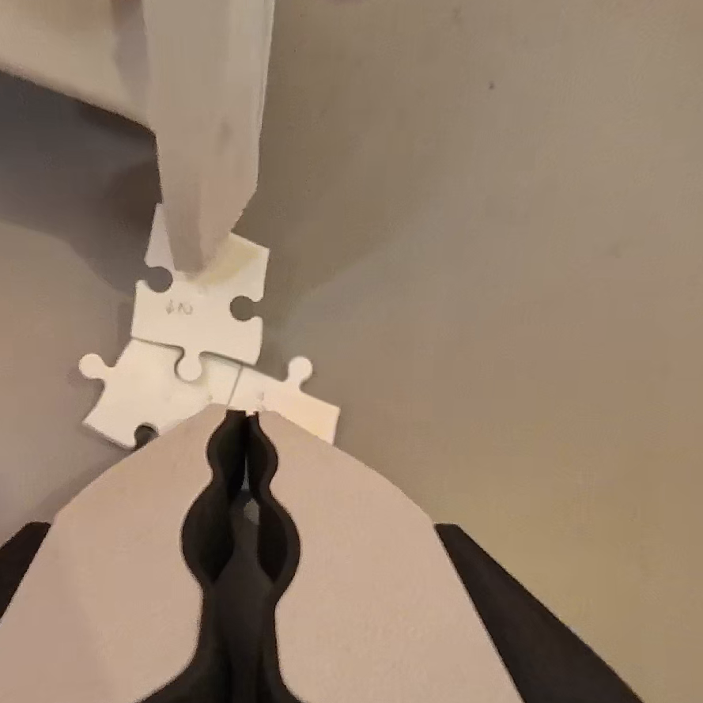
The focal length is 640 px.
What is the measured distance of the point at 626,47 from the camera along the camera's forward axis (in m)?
0.201

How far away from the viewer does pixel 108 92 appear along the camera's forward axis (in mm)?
106

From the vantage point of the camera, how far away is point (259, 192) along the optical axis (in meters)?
0.165

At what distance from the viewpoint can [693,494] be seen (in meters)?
0.163

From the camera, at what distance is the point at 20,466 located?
131 mm

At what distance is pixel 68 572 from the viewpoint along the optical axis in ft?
0.249

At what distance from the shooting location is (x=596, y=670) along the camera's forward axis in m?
0.073

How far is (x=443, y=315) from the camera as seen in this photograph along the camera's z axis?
16.5cm
